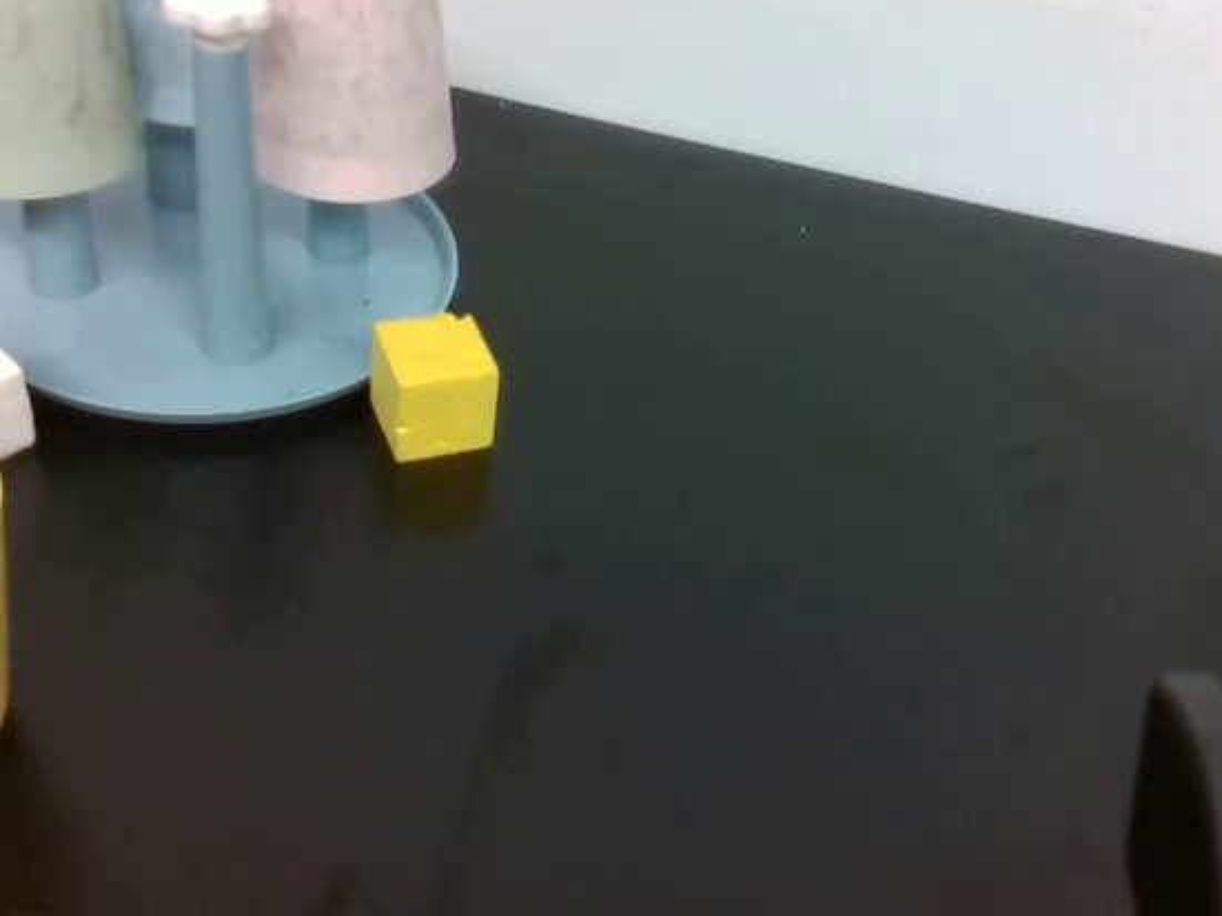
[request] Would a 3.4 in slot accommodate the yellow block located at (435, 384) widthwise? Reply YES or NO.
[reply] YES
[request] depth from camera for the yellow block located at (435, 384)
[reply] Around 0.419 m
